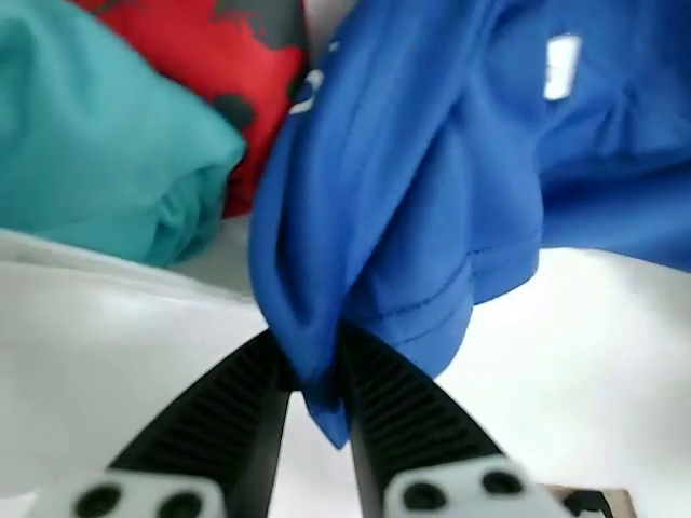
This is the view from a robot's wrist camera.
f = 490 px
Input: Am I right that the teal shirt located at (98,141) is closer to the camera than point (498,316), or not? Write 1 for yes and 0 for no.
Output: 1
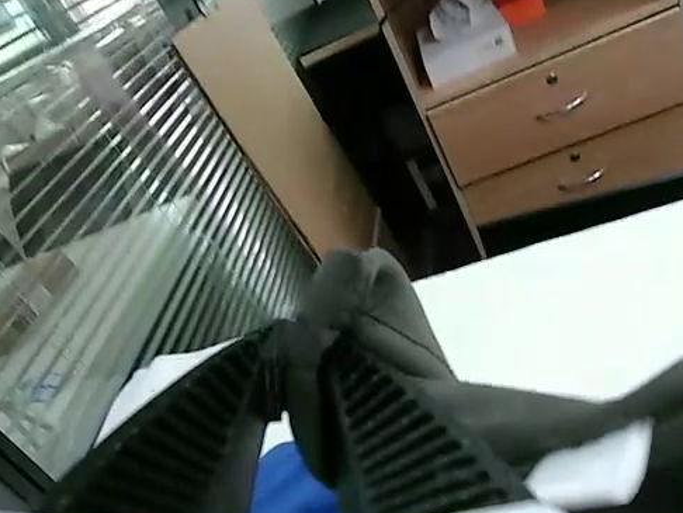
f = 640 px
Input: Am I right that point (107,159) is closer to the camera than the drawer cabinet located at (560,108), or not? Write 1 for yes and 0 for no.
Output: 1
